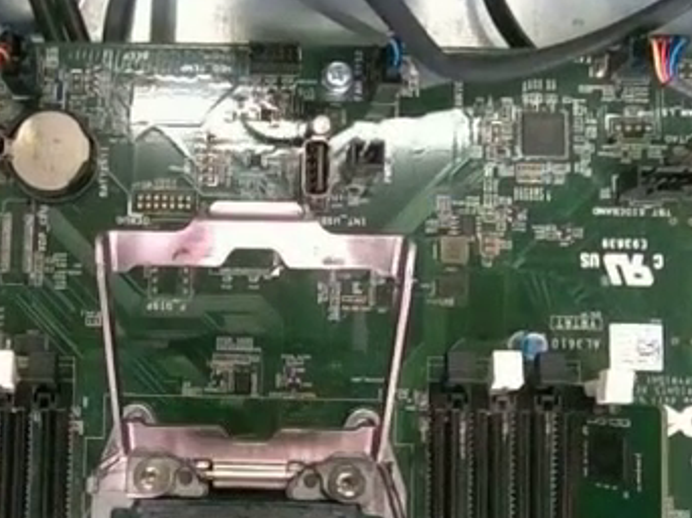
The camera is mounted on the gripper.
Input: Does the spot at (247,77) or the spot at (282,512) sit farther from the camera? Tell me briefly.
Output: The spot at (247,77) is more distant.
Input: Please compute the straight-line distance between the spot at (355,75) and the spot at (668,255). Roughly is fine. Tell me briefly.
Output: Just about 90 mm.
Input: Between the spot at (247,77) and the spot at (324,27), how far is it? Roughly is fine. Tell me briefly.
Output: I'd say 31 mm.
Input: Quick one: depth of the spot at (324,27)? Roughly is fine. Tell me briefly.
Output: It's 225 mm away.
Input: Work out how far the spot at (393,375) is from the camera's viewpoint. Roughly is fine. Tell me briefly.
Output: The spot at (393,375) sits about 190 mm away.
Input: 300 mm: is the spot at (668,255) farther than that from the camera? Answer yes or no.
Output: no
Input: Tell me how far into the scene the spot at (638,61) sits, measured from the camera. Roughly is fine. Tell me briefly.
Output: Maybe 207 mm.
